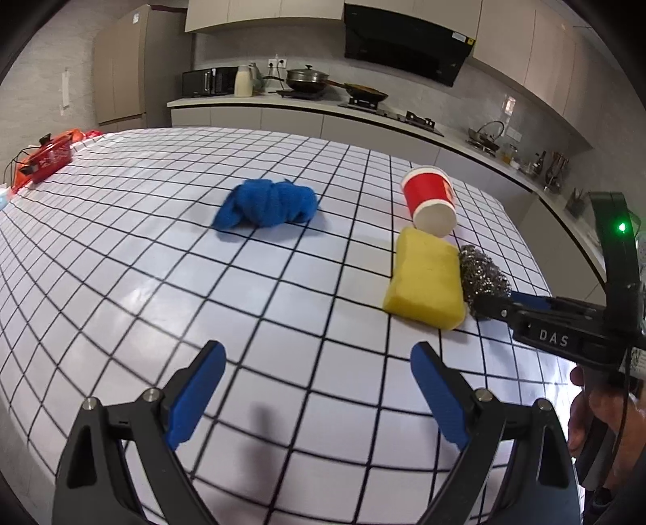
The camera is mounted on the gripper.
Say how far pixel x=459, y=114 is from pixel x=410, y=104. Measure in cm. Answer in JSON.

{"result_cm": 42.4}

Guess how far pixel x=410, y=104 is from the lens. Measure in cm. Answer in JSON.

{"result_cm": 151.4}

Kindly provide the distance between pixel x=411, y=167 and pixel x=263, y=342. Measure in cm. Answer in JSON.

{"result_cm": 45.7}

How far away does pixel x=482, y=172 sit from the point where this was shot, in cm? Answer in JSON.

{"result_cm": 126.5}

